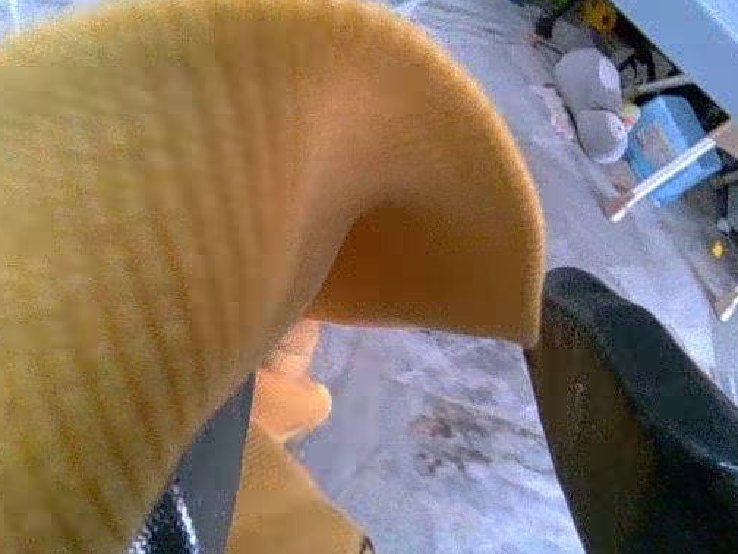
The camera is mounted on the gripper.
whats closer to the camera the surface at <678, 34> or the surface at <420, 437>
the surface at <678, 34>

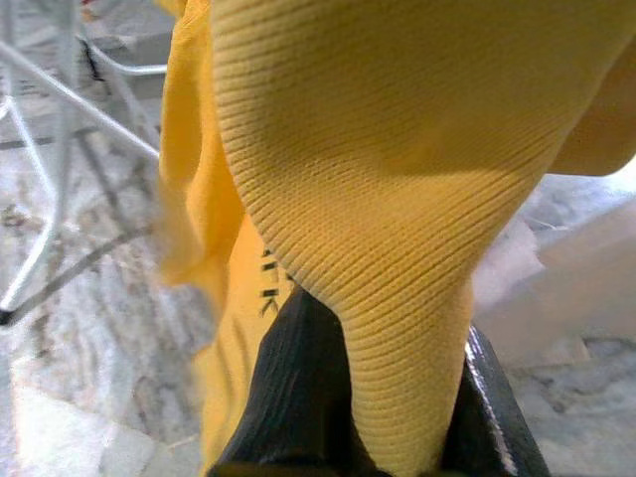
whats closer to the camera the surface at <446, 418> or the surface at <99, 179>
the surface at <446, 418>

